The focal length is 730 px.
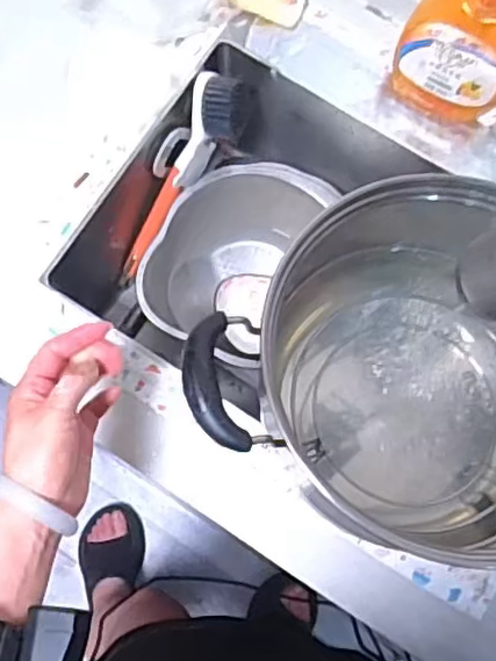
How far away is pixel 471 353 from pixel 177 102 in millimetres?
370

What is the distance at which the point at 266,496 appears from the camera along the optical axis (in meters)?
0.65

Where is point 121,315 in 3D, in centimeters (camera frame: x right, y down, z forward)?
(-14.7, -1.7, 83.5)

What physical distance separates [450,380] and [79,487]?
33.7cm

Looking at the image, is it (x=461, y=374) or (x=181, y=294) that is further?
(x=181, y=294)

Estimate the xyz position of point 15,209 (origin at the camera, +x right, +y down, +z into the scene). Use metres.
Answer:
(-0.225, -0.117, 0.697)

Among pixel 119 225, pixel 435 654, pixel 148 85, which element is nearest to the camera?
pixel 435 654

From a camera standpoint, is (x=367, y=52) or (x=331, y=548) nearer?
(x=331, y=548)

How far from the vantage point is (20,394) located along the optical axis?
484mm

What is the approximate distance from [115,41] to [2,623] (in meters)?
0.54

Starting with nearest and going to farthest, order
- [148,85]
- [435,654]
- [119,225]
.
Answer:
[435,654] < [148,85] < [119,225]

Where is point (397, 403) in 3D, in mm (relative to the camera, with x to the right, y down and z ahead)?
(133, 66, 650)

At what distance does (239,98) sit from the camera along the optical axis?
72.7 centimetres

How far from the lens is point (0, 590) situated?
0.42 m

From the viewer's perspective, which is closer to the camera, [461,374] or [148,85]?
[461,374]

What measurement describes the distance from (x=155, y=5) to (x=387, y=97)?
0.802 ft

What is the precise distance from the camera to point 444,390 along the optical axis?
0.64 metres

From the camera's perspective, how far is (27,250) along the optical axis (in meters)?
0.69

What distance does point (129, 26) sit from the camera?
0.71 metres

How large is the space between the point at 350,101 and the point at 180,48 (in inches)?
6.91

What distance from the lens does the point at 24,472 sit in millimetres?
455

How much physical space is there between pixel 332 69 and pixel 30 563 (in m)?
0.55

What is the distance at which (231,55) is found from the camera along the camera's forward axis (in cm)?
75.1
